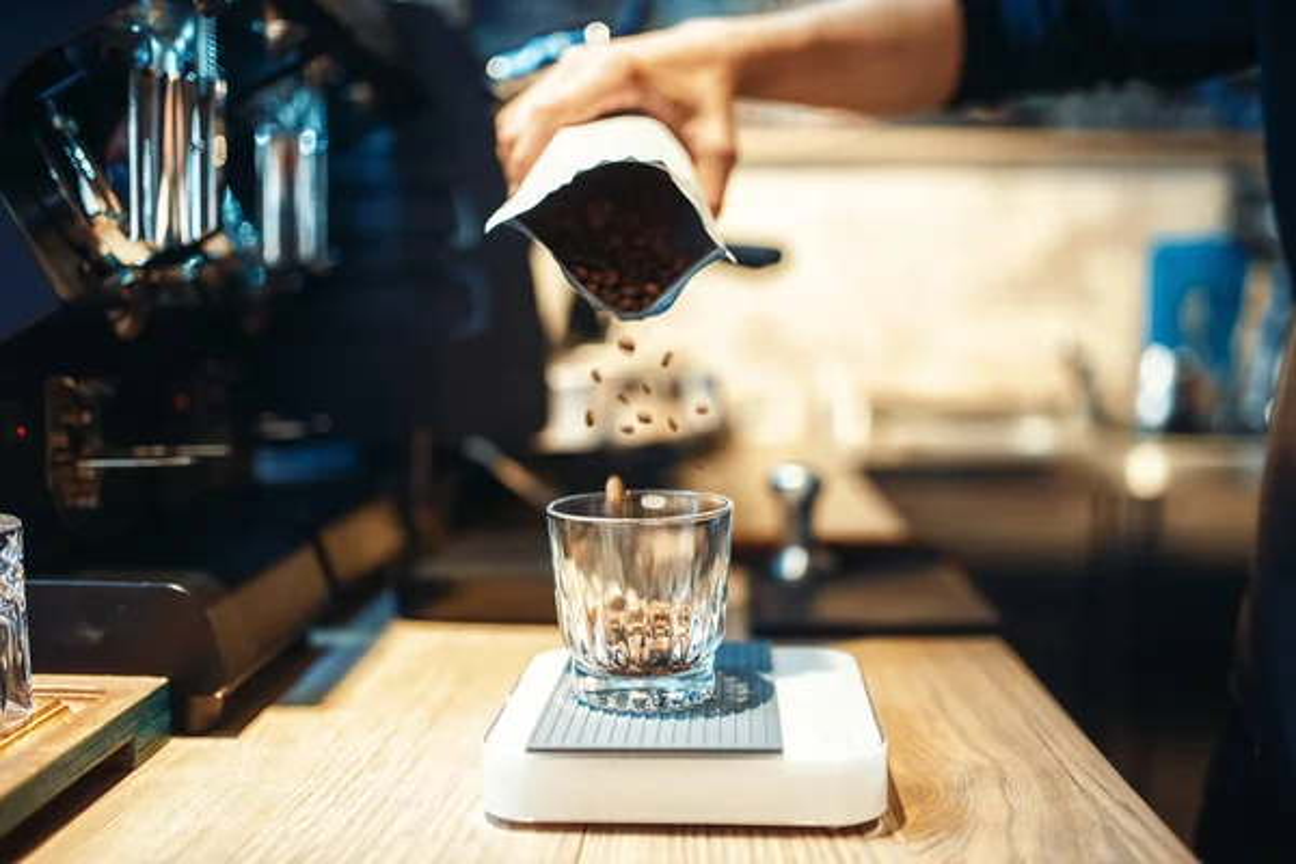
(1) Depth ordering question: the scale platform in front of the point at (443, 344) relative to the camera?
Solution: yes
(2) Check if the glass tumbler @ (642, 595) is closer to camera than the point at (495, 292).
Solution: yes
(3) Estimate the distance that separates the scale platform @ (698, 752) and the glass tumbler @ (642, 595). Reply in plain English.
Solution: Roughly 83mm.
(4) Checking: how far is the point at (573, 582) from my camera right now? Reply in plain English.
Solution: Close to 883mm.
(5) How much distance separates the camera from the point at (679, 57)? Reply in plain English.
Solution: About 1010mm from the camera.
(6) what's the real distance the point at (495, 292) to the point at (573, 582)
Reply in plain English.
Solution: Approximately 398mm.
